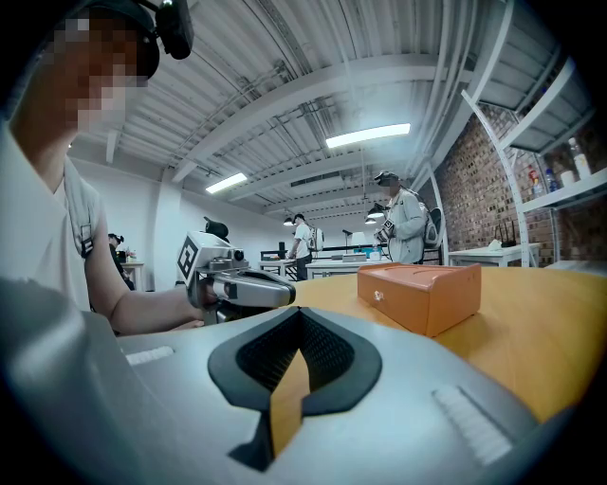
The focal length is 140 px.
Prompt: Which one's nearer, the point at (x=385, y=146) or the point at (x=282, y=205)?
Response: the point at (x=385, y=146)

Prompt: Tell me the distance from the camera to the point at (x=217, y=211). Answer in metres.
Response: 3.83m

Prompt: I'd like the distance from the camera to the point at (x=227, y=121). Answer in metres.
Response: 1.63m

